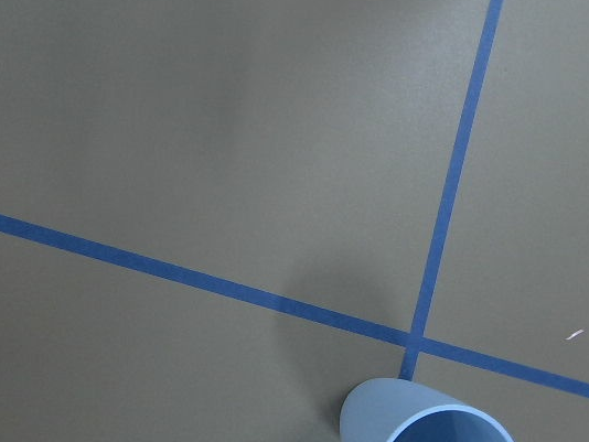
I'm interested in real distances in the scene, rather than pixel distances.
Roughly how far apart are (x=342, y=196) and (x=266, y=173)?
0.179 ft

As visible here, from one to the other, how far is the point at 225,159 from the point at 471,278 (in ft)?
0.630

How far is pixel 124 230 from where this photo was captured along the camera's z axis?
32.6cm

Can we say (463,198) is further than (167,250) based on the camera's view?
Yes

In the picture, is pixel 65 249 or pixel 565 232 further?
pixel 565 232

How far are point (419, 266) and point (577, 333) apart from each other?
0.133m

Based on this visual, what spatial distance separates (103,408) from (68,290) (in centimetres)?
7.5

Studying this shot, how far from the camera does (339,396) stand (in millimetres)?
345

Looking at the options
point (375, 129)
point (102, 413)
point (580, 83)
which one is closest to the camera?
point (102, 413)

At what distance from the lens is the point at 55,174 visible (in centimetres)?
32.0

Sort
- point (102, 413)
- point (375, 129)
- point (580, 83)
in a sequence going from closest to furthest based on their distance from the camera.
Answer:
point (102, 413)
point (375, 129)
point (580, 83)

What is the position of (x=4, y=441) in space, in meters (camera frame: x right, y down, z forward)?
(-0.172, 0.131, 0.308)

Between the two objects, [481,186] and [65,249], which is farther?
[481,186]

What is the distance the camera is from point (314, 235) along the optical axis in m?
0.347

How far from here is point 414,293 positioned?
358mm

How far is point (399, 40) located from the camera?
14.39 inches

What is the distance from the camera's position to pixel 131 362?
323 mm

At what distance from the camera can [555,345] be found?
0.375 m

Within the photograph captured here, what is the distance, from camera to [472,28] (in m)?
0.377

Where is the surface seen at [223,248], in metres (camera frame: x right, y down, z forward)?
(-0.046, 0.018, 0.336)

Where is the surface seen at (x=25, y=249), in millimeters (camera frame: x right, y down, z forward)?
(-165, 18, 315)

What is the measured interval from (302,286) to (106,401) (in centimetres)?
14.1
